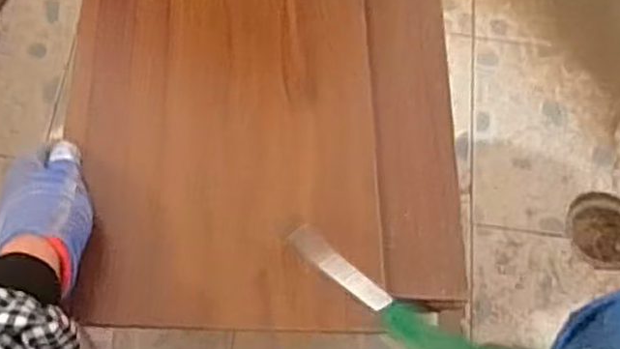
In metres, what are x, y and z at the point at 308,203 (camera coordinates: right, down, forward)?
(-0.002, 0.022, 0.532)

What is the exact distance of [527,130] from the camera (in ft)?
3.550

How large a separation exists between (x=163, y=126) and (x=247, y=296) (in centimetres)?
14.9

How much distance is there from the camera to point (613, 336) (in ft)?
1.760

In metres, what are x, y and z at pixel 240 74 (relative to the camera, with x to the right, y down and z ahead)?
(-0.058, -0.082, 0.568)

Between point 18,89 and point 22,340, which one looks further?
point 18,89

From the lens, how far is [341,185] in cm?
54.1

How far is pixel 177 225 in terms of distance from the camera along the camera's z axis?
51.0cm

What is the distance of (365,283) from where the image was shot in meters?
0.430

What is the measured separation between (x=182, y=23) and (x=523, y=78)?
2.266 feet

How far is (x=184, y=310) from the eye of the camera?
1.596ft

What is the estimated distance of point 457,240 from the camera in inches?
21.47

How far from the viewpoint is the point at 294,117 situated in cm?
56.0

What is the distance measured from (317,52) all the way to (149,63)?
14.2cm

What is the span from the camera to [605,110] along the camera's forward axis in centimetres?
110.5

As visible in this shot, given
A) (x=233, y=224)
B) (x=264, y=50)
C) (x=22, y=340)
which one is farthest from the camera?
(x=264, y=50)

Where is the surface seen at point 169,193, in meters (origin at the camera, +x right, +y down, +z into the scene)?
(-0.106, 0.015, 0.519)

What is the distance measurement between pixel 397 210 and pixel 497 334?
49.3cm

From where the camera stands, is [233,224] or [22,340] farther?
[233,224]

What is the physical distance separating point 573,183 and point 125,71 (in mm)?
736

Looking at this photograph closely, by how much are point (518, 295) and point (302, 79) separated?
0.557 m

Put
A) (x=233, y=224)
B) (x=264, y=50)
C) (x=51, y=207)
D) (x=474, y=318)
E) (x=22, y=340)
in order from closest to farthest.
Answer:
(x=22, y=340), (x=51, y=207), (x=233, y=224), (x=264, y=50), (x=474, y=318)

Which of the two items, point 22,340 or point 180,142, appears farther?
point 180,142
